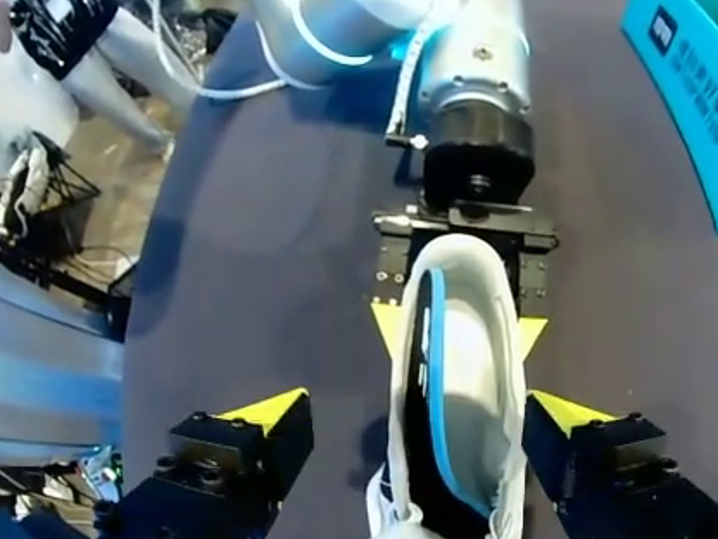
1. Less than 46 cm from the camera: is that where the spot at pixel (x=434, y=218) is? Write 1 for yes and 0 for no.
1
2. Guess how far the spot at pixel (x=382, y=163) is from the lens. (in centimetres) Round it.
34 cm.
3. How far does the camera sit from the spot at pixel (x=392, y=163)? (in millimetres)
339 mm.
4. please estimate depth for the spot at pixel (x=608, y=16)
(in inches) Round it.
14 in.
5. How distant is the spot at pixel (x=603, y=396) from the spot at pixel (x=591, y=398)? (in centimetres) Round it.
1 cm.
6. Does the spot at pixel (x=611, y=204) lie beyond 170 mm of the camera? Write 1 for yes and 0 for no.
1
